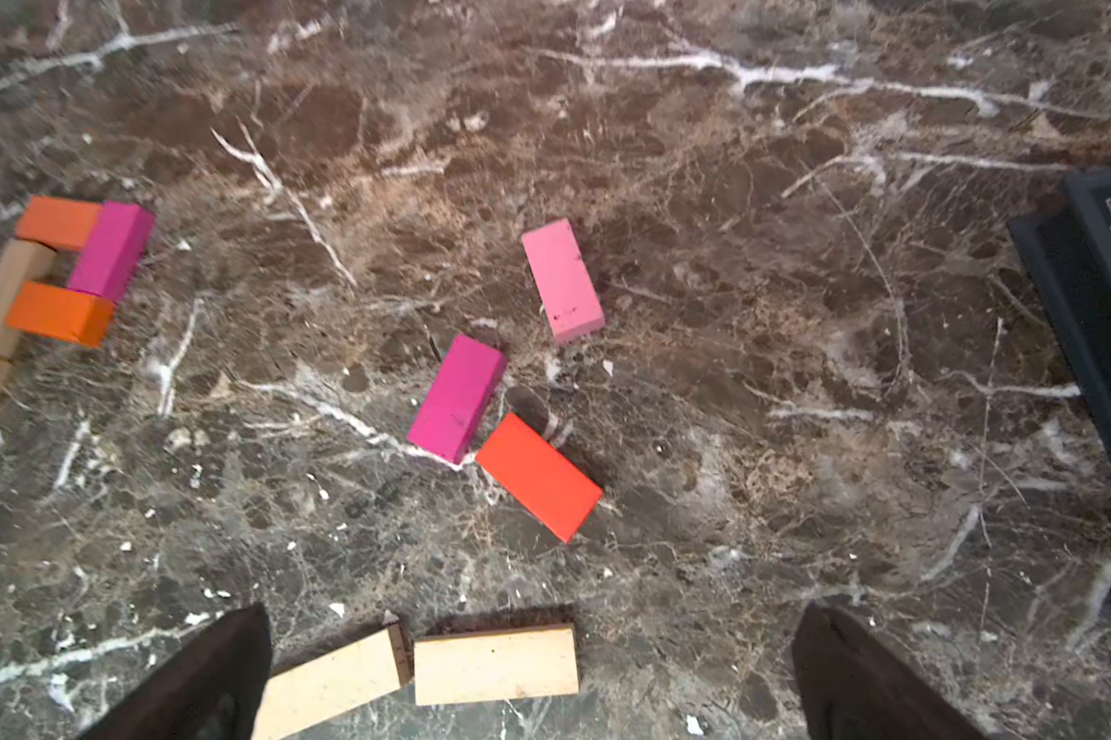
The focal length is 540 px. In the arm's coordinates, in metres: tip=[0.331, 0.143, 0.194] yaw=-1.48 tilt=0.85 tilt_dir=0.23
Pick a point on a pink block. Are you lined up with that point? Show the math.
Pink block: pixel (467, 378)
Going straight down, the gripper lands at: (586, 586)
Gap right in the picture: about -0.060 m
Gap up in the picture: about 0.094 m
Picture right, in the arm's axes = (cos(yaw), sin(yaw)) = (cos(-1.48), sin(-1.48)) = (0.091, -0.996)
Picture up, in the arm's axes = (-sin(yaw), cos(yaw)) = (0.996, 0.091)
Move = gap right * picture right + gap up * picture up = -0.060 * (0.091, -0.996) + 0.094 * (0.996, 0.091) = (0.088, 0.068) m
Target = tip + move = (0.331, 0.143) + (0.088, 0.068) = (0.419, 0.211) m
Length of the move = sqrt(0.088^2 + 0.068^2) = 0.111 m
Lined up (within 0.02 m)? 0.111 >= 0.02, so no
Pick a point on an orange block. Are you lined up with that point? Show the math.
Orange block: pixel (50, 311)
Going straight down, the gripper lands at: (586, 586)
Gap right in the picture: about -0.333 m
Gap up in the picture: about 0.144 m
Picture right, in the arm's axes = (cos(yaw), sin(yaw)) = (cos(-1.48), sin(-1.48)) = (0.091, -0.996)
Picture up, in the arm's axes = (-sin(yaw), cos(yaw)) = (0.996, 0.091)
Move = gap right * picture right + gap up * picture up = -0.333 * (0.091, -0.996) + 0.144 * (0.996, 0.091) = (0.113, 0.345) m
Target = tip + move = (0.331, 0.143) + (0.113, 0.345) = (0.444, 0.488) m
Length of the move = sqrt(0.113^2 + 0.345^2) = 0.363 m
Lined up (within 0.02 m)? 0.363 >= 0.02, so no
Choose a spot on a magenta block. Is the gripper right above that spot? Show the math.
Magenta block: pixel (120, 235)
Going straight down, the gripper lands at: (586, 586)
Gap right in the picture: about -0.297 m
Gap up in the picture: about 0.191 m
Picture right, in the arm's axes = (cos(yaw), sin(yaw)) = (cos(-1.48), sin(-1.48)) = (0.091, -0.996)
Picture up, in the arm's axes = (-sin(yaw), cos(yaw)) = (0.996, 0.091)
Move = gap right * picture right + gap up * picture up = -0.297 * (0.091, -0.996) + 0.191 * (0.996, 0.091) = (0.163, 0.313) m
Target = tip + move = (0.331, 0.143) + (0.163, 0.313) = (0.494, 0.456) m
Length of the move = sqrt(0.163^2 + 0.313^2) = 0.353 m
Lined up (within 0.02 m)? 0.353 >= 0.02, so no
